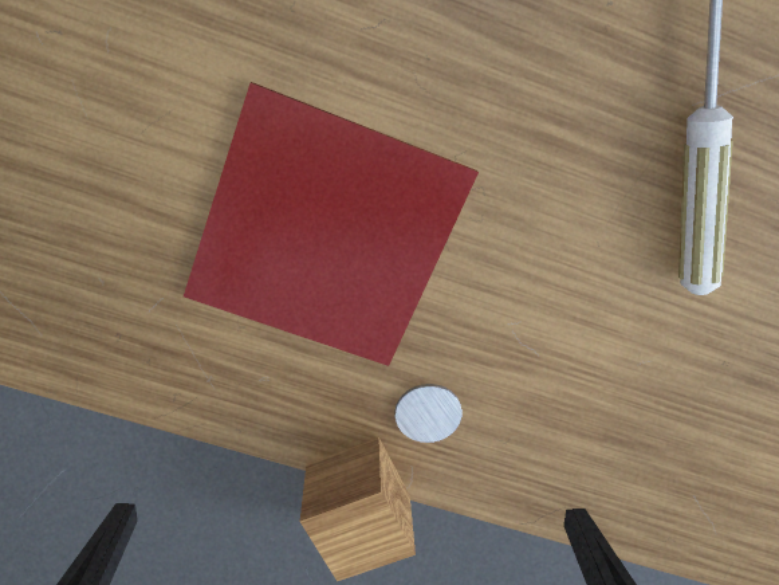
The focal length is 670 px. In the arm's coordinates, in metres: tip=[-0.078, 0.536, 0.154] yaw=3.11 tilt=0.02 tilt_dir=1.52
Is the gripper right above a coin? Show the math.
Coin: pixel (428, 412)
Spot straight below the gripper: (354, 369)
Gap right in the image ≈ 0.026 m
Gap up in the image ≈ -0.016 m
Image right, in the arm's axes = (cos(yaw), sin(yaw)) = (cos(3.11), sin(3.11)) = (-1.000, 0.032)
Image up, in the arm's axes = (-sin(yaw), cos(yaw)) = (-0.032, -1.000)
Move = gap right · image right + gap up · image up = 0.026 · (-1.000, 0.032) + (-0.016) · (-0.032, -1.000) = (-0.025, 0.017) m
New position = tip + move = (-0.078, 0.536) + (-0.025, 0.017) = (-0.103, 0.553) m
Length of the move = √((-0.025)² + 0.017²) = 0.030 m
Lined up (within 0.02 m)? 0.030 ≥ 0.02, so no
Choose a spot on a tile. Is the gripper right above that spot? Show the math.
Tile: pixel (325, 226)
Spot straight below the gripper: (354, 369)
Gap right in the image ≈ -0.010 m
Gap up in the image ≈ 0.052 m
Image right, in the arm's axes = (cos(yaw), sin(yaw)) = (cos(3.11), sin(3.11)) = (-1.000, 0.032)
Image up, in the arm's axes = (-sin(yaw), cos(yaw)) = (-0.032, -1.000)
Move = gap right · image right + gap up · image up = -0.010 · (-1.000, 0.032) + 0.052 · (-0.032, -1.000) = (0.008, -0.052) m
New position = tip + move = (-0.078, 0.536) + (0.008, -0.052) = (-0.070, 0.484) m
Length of the move = √(0.008² + (-0.052)²) = 0.053 m
Lined up (within 0.02 m)? 0.053 ≥ 0.02, so no
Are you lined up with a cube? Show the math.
Cube: pixel (357, 510)
Spot straight below the gripper: (354, 369)
Gap right in the image ≈ 0.001 m
Gap up in the image ≈ -0.035 m
Image right, in the arm's axes = (cos(yaw), sin(yaw)) = (cos(3.11), sin(3.11)) = (-1.000, 0.032)
Image up, in the arm's axes = (-sin(yaw), cos(yaw)) = (-0.032, -1.000)
Move = gap right · image right + gap up · image up = 0.001 · (-1.000, 0.032) + (-0.035) · (-0.032, -1.000) = (0.000, 0.035) m
New position = tip + move = (-0.078, 0.536) + (0.000, 0.035) = (-0.078, 0.571) m
Length of the move = √(0.000² + 0.035²) = 0.035 m
Lined up (within 0.02 m)? 0.035 ≥ 0.02, so no
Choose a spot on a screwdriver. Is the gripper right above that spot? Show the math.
Screwdriver: pixel (707, 168)
Spot straight below the gripper: (354, 369)
Gap right in the image ≈ 0.099 m
Gap up in the image ≈ 0.074 m
Image right, in the arm's axes = (cos(yaw), sin(yaw)) = (cos(3.11), sin(3.11)) = (-1.000, 0.032)
Image up, in the arm's axes = (-sin(yaw), cos(yaw)) = (-0.032, -1.000)
Move = gap right · image right + gap up · image up = 0.099 · (-1.000, 0.032) + 0.074 · (-0.032, -1.000) = (-0.101, -0.071) m
New position = tip + move = (-0.078, 0.536) + (-0.101, -0.071) = (-0.179, 0.465) m
Length of the move = √((-0.101)² + (-0.071)²) = 0.123 m
Lined up (within 0.02 m)? 0.123 ≥ 0.02, so no
